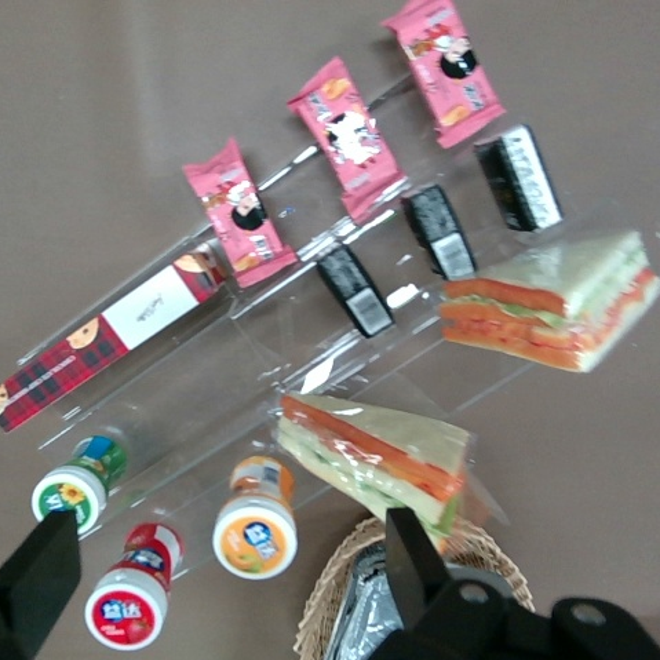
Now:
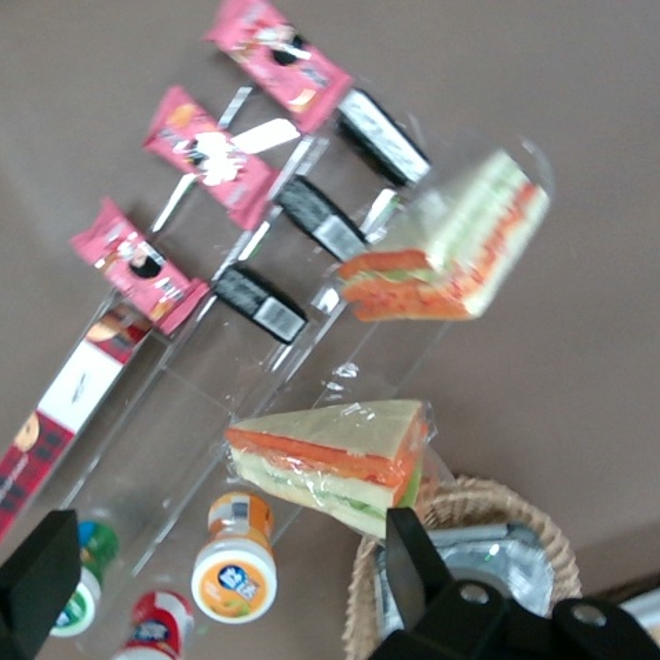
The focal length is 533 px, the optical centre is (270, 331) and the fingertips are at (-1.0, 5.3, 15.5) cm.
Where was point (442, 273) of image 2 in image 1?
[572, 323]
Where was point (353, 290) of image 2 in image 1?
[453, 308]
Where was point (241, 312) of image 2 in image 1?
[336, 292]
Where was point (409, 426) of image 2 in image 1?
[462, 451]
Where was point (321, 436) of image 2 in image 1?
[382, 432]
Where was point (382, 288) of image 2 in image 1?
[489, 317]
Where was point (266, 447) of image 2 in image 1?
[322, 425]
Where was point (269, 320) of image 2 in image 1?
[359, 309]
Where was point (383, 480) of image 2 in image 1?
[435, 492]
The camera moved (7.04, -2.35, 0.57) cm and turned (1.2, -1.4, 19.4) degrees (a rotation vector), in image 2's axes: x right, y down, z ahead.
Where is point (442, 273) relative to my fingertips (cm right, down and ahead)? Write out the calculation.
Same point in image 1: (572, 323)
Lens distortion: small
Corrected for the turn = (572, 323) rotated by (-1.2, 1.4, -19.4) degrees = (570, 231)
Disparity in x = 570 - 442 = 128 px
Pixels from centre = 570 - 270 = 300 px
Depth = (focal length × move right - pixels from centre × move ahead) / disparity = (533 × 7.04 - 300 × 0.57) / 128 = (3752.32 - 171) / 128 = 3581.32 / 128 = 28.0 cm
Right of the camera = (x - centre x) × depth / focal length = (442 - 270) × 28.0 / 533 = 9.0 cm
Down from the camera = (y - centre y) × depth / focal length = (273 - 331) × 28.0 / 533 = -3.0 cm
From the fingertips = (right, down, depth) - fingertips = (9.0, -3.0, 28.0) - (-1.0, 5.3, 15.5) = (10.0, -8.3, 12.5) cm
Between the fingers? no
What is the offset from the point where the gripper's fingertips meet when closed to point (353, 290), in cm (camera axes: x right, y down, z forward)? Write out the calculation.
Same point in image 1: (453, 308)
Lens distortion: small
Corrected for the turn = (453, 308) rotated by (-1.2, 1.4, -19.4) degrees = (451, 257)
Disparity in x = 451 - 353 = 98 px
Pixels from centre = 451 - 270 = 181 px
Depth = (focal length × move right - pixels from centre × move ahead) / disparity = (533 × 7.04 - 181 × 0.57) / 98 = (3752.32 - 103.17) / 98 = 3649.15 / 98 = 37.2 cm
Right of the camera = (x - centre x) × depth / focal length = (353 - 270) × 37.2 / 533 = 5.8 cm
Down from the camera = (y - centre y) × depth / focal length = (290 - 331) × 37.2 / 533 = -2.9 cm
From the fingertips = (right, down, depth) - fingertips = (5.8, -2.9, 37.2) - (-1.0, 5.3, 15.5) = (6.8, -8.2, 21.7) cm
Between the fingers? no
